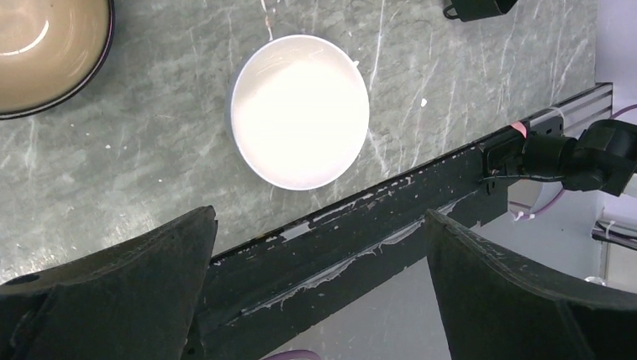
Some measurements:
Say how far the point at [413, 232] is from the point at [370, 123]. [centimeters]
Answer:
15.4 centimeters.
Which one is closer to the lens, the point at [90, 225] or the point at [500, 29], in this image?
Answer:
The point at [90, 225].
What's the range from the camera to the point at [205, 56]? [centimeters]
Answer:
29.4 centimeters.
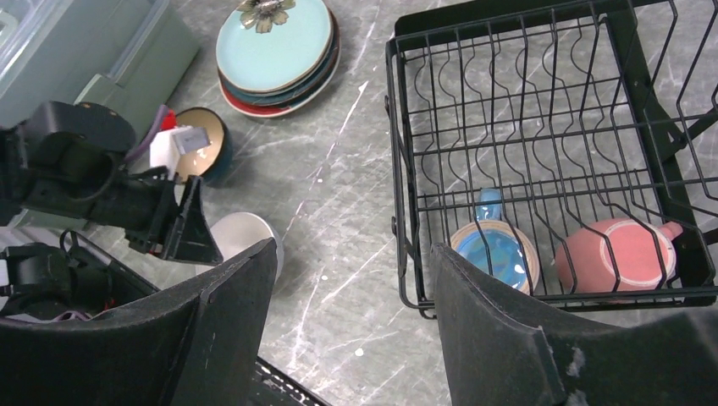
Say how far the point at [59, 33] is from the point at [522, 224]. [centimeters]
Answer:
66.1 centimeters.
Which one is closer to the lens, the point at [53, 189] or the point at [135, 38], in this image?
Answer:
The point at [53, 189].
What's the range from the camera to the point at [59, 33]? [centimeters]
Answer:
48.8 centimeters.
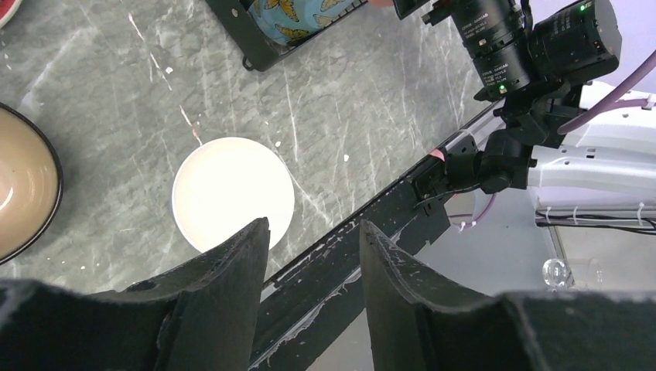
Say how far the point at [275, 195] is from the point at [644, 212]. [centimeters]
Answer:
72.8 centimeters.
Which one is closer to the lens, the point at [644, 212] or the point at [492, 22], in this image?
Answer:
The point at [492, 22].
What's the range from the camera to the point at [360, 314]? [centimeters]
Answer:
46.3 centimeters.
